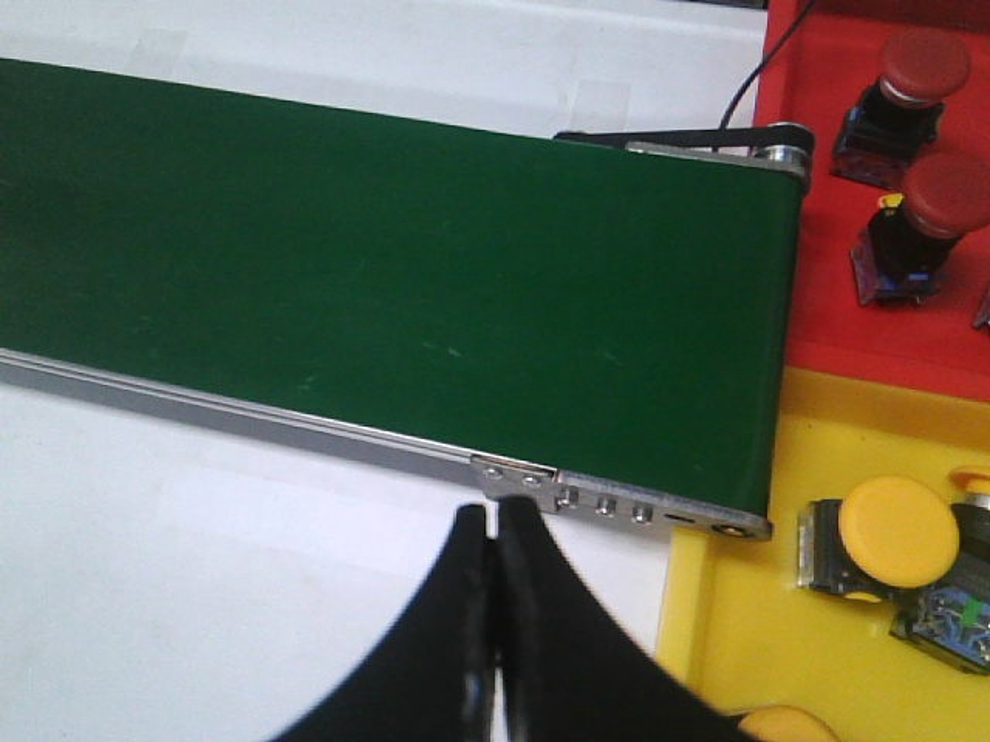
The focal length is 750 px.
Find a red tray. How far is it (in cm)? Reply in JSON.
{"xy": [930, 348], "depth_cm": 36.1}
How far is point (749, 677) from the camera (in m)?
0.313
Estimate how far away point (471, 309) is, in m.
0.315
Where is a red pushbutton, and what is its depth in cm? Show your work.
Pixel: (947, 184)
Opposite edges: (945, 153), (945, 232)
Size in pixels = 232 - 153 = 79 px
Real size ≈ 3.3 cm
Depth = focal length * real size / size in pixels = 750 * 3.3 / 79 = 31.3 cm
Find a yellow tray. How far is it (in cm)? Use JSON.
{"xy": [751, 640], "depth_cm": 31.9}
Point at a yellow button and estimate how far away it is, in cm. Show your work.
Pixel: (899, 532)
Opposite edges: (862, 567), (934, 495)
Size in pixels = sqrt((934 - 862)^2 + (567 - 495)^2) = 102 px
Real size ≈ 3.6 cm
Depth = focal length * real size / size in pixels = 750 * 3.6 / 102 = 26.5 cm
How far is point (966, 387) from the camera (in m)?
0.318
